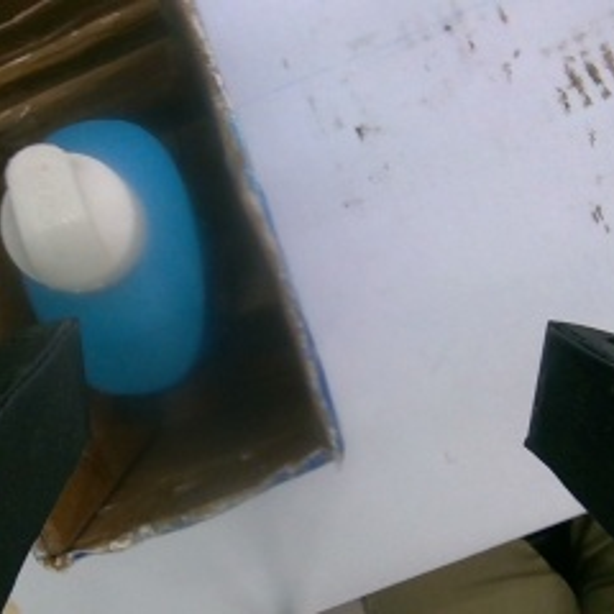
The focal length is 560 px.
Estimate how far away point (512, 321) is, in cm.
32.2
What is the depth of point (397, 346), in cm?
32.4
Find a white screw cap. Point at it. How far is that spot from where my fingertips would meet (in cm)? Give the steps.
Where the fingertips would meet: at (301, 344), depth ≈ 11.4 cm
White screw cap: at (116, 262), depth ≈ 13.4 cm
Ahead = object depth - fingertip depth = 13.4 - 11.4 = 2.0 cm
Right of the fingertips ≈ -4.3 cm
Down from the fingertips ≈ -1.8 cm
Straight-line distance = √(ahead² + right² + down²) = √(2.0² + (-4.3)² + (-1.8)²) = 5.1 cm
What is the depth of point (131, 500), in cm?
20.3
